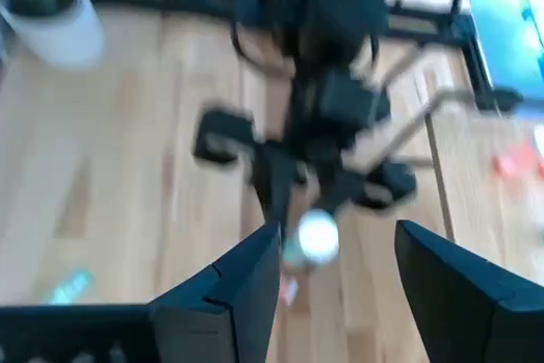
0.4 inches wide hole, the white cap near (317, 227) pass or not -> No.
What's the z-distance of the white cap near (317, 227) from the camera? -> Around 8.0 inches.
